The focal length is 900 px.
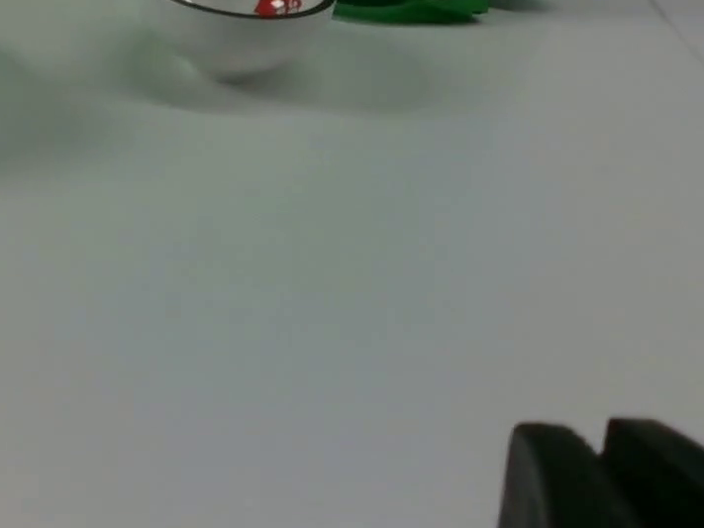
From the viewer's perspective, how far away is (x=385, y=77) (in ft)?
1.821

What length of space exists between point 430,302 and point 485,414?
0.207ft

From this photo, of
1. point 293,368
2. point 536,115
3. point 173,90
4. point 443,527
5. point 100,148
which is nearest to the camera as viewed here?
point 443,527

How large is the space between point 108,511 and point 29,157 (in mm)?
204

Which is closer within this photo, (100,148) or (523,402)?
(523,402)

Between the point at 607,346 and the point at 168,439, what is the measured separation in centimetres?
18.8

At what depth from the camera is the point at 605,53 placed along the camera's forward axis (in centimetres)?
65.8

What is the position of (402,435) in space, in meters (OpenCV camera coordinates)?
(0.017, 0.059, 0.315)

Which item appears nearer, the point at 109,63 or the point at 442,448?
the point at 442,448

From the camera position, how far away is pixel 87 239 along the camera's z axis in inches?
14.40

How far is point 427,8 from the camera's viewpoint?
637 millimetres

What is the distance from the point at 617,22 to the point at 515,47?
0.126m

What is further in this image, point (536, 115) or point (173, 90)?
point (536, 115)

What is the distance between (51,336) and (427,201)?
202 millimetres

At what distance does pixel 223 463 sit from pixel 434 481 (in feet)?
0.229

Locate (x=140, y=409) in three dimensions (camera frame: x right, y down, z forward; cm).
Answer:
(-7.1, 4.9, 29.8)

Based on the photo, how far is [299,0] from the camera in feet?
1.730

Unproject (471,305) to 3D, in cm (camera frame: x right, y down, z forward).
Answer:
(5.0, 1.7, 38.4)

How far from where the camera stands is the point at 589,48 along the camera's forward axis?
0.660m

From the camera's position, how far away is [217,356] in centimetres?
32.7

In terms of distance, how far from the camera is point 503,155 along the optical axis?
1.649ft

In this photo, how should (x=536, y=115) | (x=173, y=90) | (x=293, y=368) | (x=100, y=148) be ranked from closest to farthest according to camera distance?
1. (x=293, y=368)
2. (x=100, y=148)
3. (x=173, y=90)
4. (x=536, y=115)

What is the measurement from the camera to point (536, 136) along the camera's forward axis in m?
0.530
